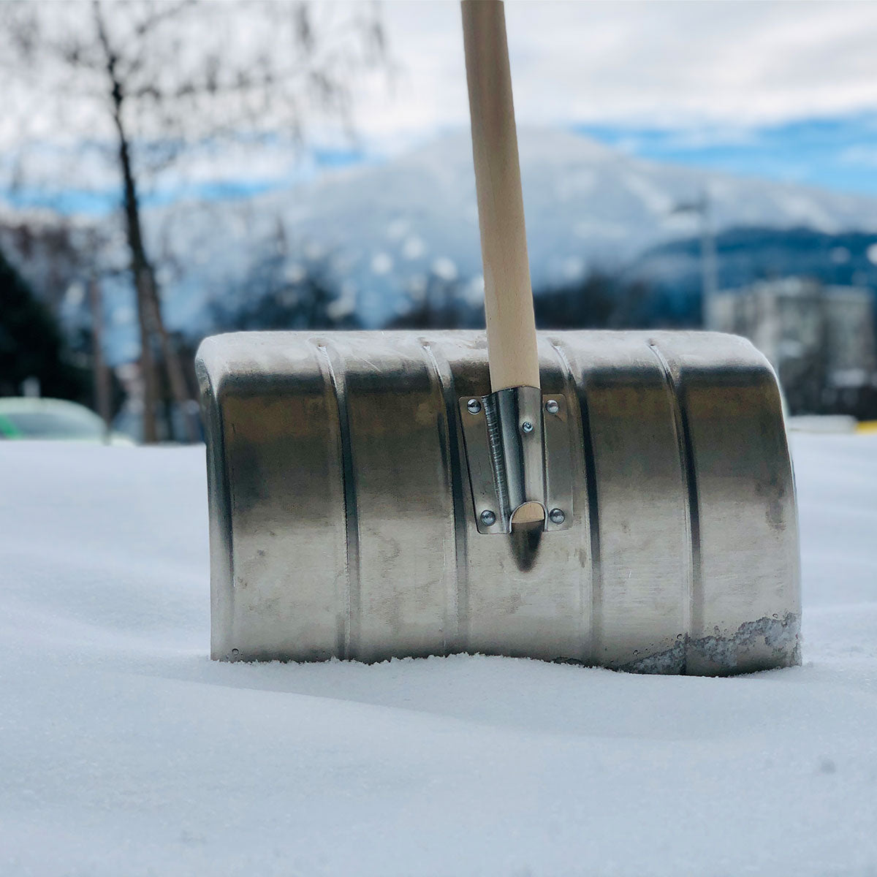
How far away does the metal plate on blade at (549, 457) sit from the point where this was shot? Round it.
Approximately 124 cm
